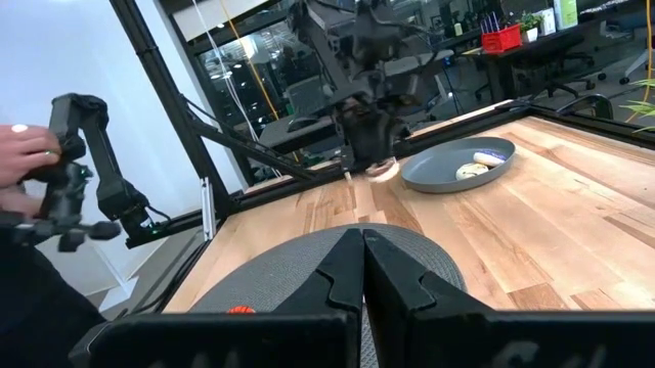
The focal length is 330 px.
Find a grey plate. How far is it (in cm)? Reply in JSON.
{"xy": [431, 168], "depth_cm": 62.2}
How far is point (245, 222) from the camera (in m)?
0.714
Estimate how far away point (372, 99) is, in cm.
48.5
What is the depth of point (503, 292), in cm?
30.6
